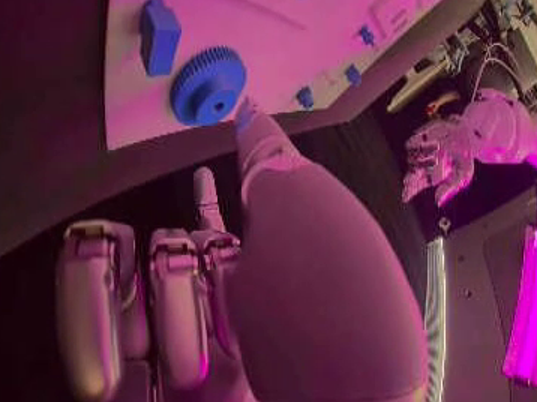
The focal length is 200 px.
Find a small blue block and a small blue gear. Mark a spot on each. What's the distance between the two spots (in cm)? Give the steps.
Small blue block: at (159, 23), depth ≈ 6.3 cm
Small blue gear: at (209, 86), depth ≈ 12.6 cm
Difference across the image ≈ 0.9 cm
Depth difference = 12.6 − 6.3 = 6.3 cm
Straight-line distance = √(difference across the image² + depth difference²) = √(0.9² + 6.3²) = 6.4 cm
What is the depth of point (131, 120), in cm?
12.4
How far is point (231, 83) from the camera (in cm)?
13.7
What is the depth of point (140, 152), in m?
0.175
